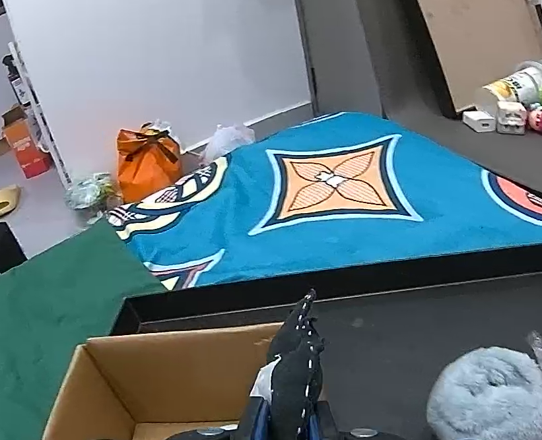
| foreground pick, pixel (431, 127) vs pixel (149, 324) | pixel (149, 324) |
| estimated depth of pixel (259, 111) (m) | 1.63 |
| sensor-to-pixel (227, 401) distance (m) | 0.30 |
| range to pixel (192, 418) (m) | 0.32 |
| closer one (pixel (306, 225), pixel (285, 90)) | pixel (306, 225) |
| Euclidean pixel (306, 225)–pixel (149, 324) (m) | 0.19 |
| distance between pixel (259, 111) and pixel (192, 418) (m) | 1.41 |
